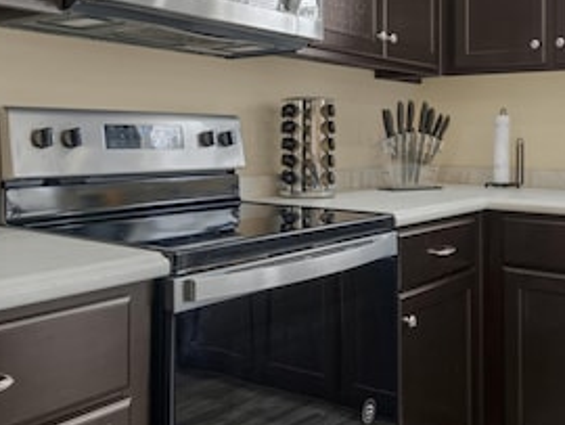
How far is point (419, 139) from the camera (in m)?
2.777
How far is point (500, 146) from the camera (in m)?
2.926
